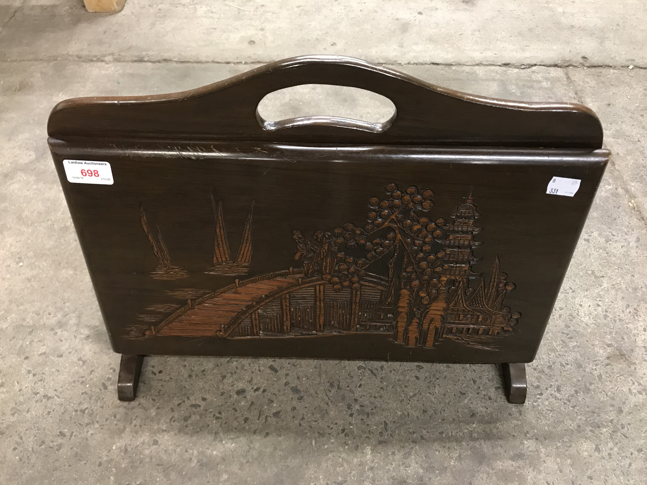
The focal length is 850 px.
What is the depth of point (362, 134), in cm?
63.5
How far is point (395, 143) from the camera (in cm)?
64.0
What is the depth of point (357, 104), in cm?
118.6
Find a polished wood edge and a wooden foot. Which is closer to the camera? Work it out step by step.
Polished wood edge: pixel (319, 148), depth ≈ 64.0 cm
Wooden foot: pixel (129, 376), depth ≈ 80.3 cm
Comparison: 64.0 < 80.3
Answer: polished wood edge
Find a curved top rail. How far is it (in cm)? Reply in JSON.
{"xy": [405, 90], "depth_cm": 61.2}
